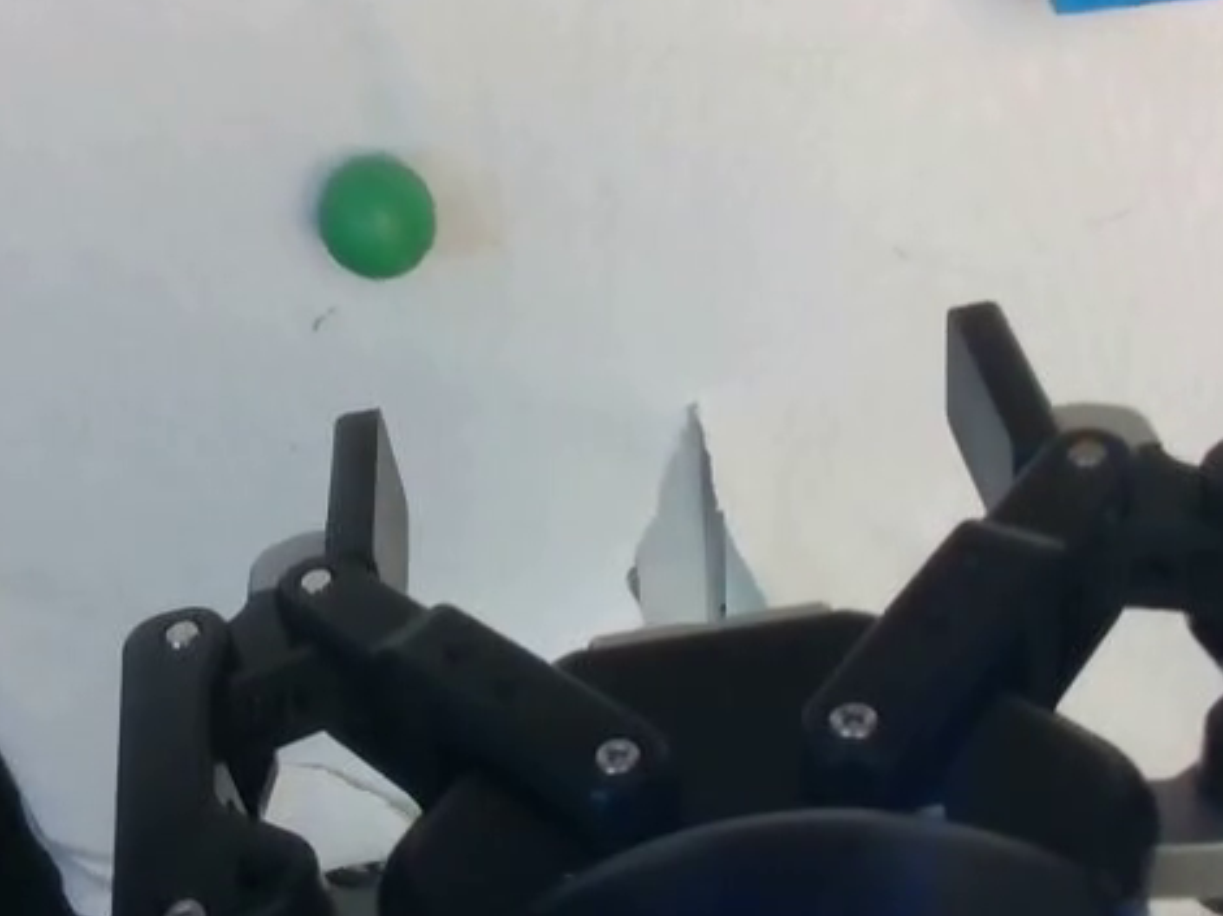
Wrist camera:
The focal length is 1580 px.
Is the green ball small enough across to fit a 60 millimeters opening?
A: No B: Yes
B
